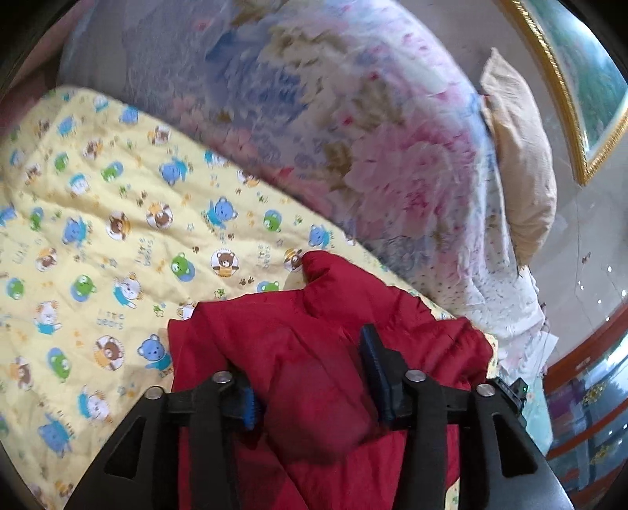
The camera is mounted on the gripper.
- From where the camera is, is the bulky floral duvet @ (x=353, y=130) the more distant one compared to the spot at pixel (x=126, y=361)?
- yes
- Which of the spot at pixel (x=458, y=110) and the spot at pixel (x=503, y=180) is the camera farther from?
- the spot at pixel (x=503, y=180)
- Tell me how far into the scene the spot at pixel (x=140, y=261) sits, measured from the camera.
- 8.7 in
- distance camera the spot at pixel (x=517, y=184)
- 16.0 in
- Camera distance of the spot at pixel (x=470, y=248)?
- 18.1 in
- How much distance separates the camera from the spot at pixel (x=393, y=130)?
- 11.4 in
